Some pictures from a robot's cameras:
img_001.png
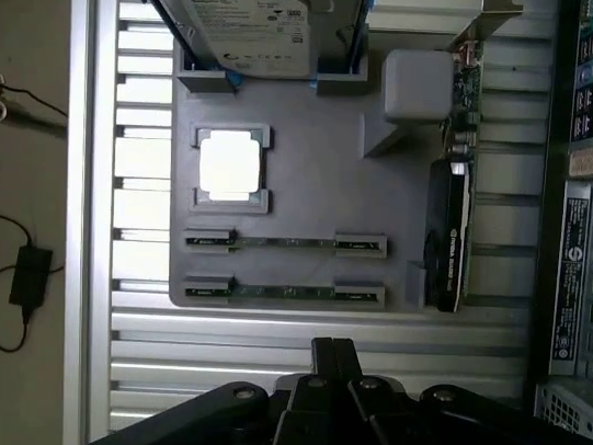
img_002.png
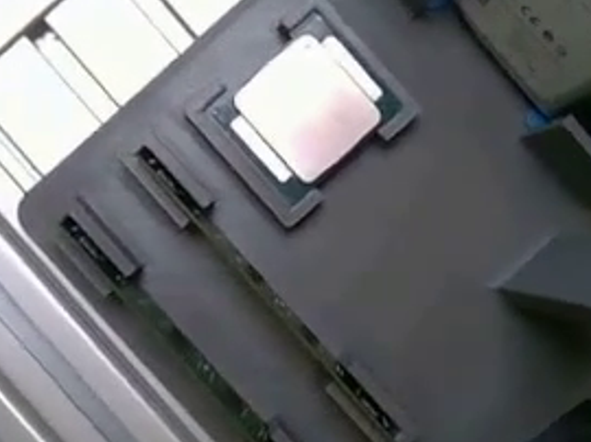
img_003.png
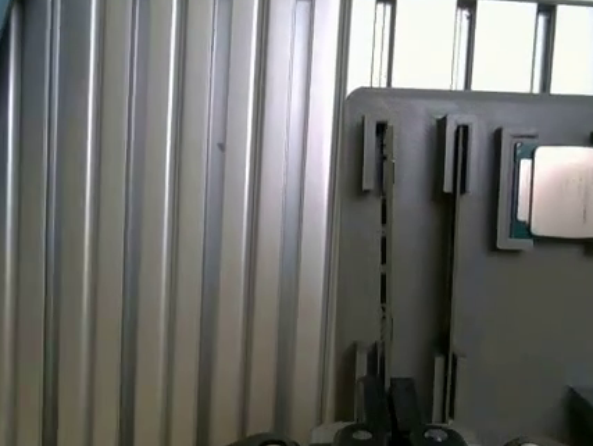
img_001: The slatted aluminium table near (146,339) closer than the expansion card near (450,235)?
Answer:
No
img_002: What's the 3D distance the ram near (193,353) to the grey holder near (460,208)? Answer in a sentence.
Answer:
I'd say 0.113 meters.
